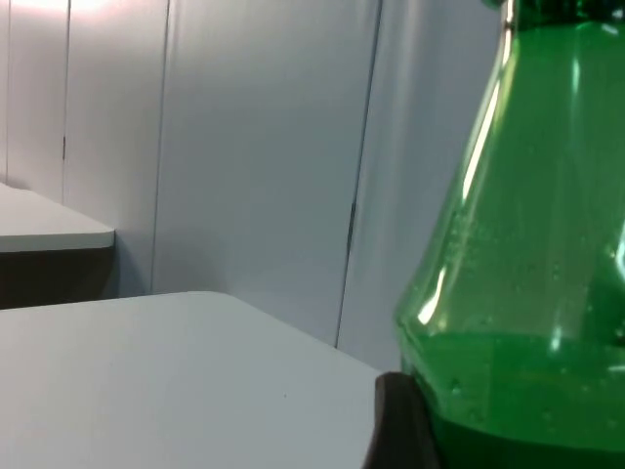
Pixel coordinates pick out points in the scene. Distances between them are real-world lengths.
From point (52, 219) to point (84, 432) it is 677 millimeters.
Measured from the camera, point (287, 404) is 447 millimeters away.
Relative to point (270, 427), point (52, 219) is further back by 562 millimeters.
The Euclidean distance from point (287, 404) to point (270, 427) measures 40 millimeters.
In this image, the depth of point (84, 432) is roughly 375 millimeters.
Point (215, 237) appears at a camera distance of 728 millimeters.
